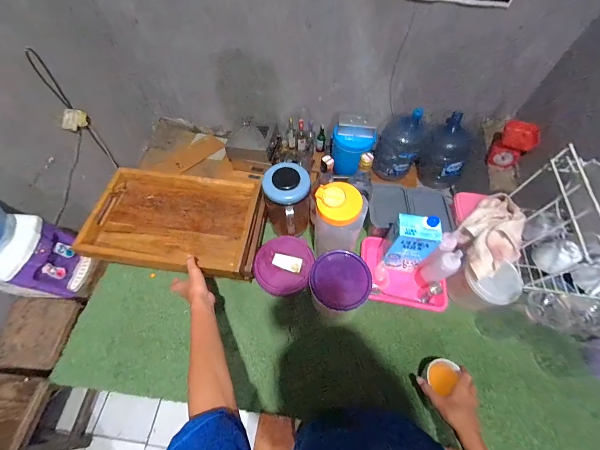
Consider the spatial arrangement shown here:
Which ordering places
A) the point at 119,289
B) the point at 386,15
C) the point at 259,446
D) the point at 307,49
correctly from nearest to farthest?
the point at 119,289 → the point at 259,446 → the point at 386,15 → the point at 307,49

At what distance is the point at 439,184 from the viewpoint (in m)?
1.768

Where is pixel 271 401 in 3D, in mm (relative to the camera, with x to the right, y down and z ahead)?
(-66, 402, 606)

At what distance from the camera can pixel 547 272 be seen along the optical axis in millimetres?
703

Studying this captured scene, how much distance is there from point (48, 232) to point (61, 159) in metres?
0.568

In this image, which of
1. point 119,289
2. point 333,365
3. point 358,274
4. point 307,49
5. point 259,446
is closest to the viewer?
point 358,274

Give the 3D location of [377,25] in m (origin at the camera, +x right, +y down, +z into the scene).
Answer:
(0.385, -0.988, 1.318)

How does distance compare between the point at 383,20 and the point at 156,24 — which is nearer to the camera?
the point at 383,20

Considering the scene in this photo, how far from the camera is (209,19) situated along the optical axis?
1.523m

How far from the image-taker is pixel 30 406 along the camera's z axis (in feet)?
3.550

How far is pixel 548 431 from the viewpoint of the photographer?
587 millimetres

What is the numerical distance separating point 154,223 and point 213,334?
1.278 feet

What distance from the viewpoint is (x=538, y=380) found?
63.5 cm

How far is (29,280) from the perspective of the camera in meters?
1.076

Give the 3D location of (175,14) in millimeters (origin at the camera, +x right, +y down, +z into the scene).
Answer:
(-718, -1214, 1533)

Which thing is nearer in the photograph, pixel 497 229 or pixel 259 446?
pixel 497 229

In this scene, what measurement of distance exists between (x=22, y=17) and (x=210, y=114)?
1048 mm

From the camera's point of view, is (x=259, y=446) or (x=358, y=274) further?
(x=259, y=446)

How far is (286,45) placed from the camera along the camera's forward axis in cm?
150.0

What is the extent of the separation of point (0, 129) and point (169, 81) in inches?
39.60

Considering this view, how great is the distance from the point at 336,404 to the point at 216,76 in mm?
1986

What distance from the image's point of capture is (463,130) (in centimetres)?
162.5

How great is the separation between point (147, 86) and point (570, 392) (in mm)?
2529
